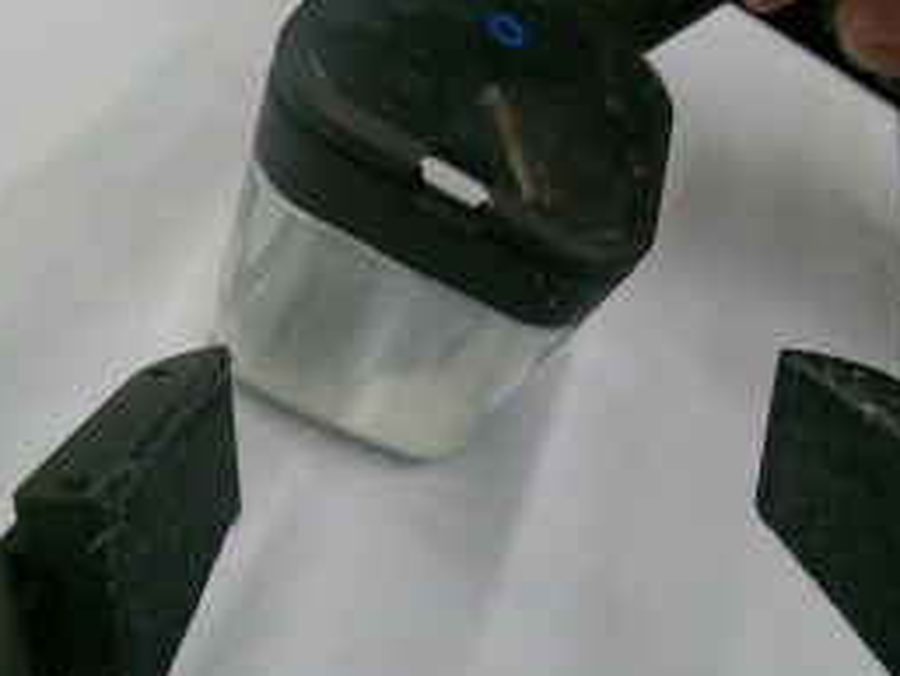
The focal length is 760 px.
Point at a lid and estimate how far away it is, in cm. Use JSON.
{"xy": [467, 117], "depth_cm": 13.5}
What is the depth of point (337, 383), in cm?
17.3
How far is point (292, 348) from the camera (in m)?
0.168
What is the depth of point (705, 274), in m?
0.279
